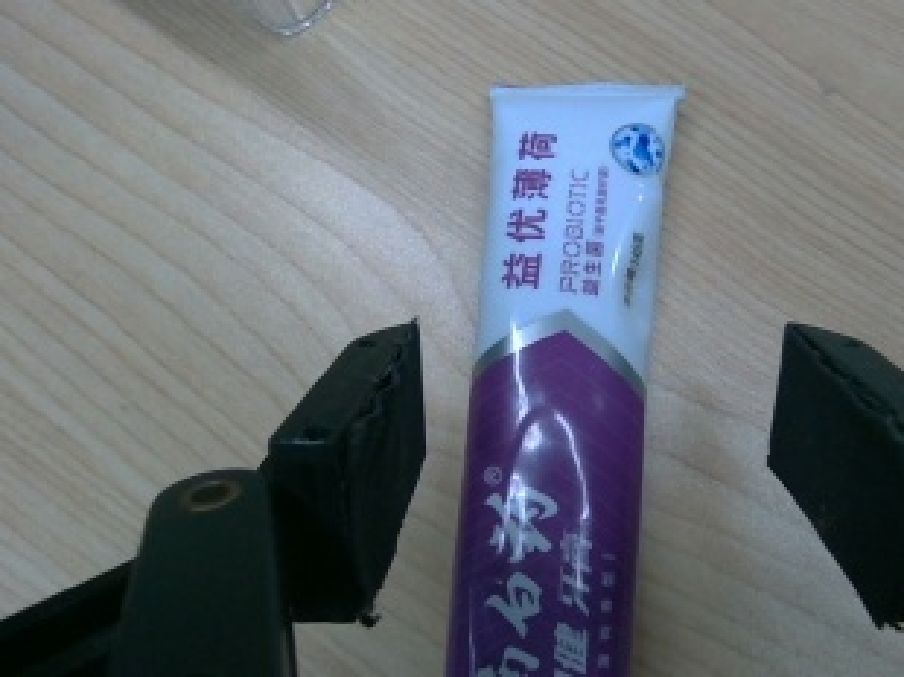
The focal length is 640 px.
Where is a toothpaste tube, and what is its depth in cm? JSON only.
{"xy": [540, 614], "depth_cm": 11.0}
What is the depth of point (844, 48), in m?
0.160
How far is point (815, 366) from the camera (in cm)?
8.6
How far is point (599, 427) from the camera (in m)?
0.120
